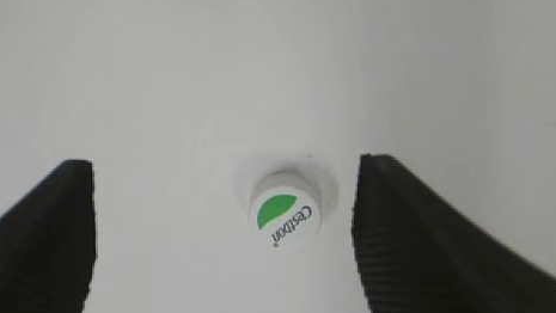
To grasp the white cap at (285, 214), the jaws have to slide right.
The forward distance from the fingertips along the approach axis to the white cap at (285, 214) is 10.8 cm.
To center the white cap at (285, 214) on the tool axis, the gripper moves 2.8 cm right and 8.6 cm down.
